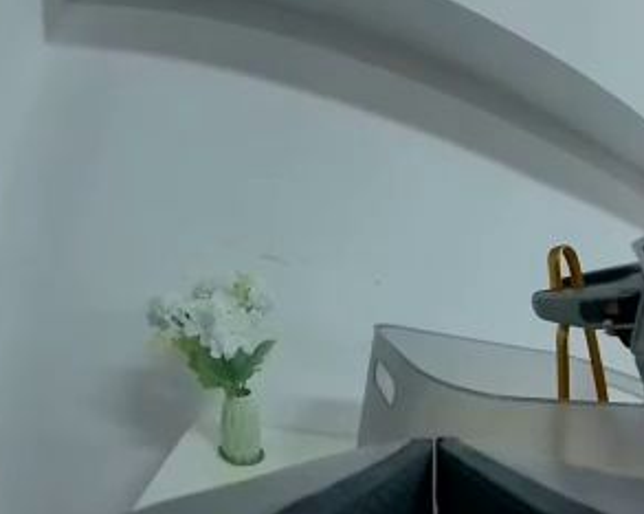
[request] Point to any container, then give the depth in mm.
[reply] (456,374), 415 millimeters
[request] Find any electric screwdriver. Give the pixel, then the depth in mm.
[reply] Can't see any electric screwdriver.
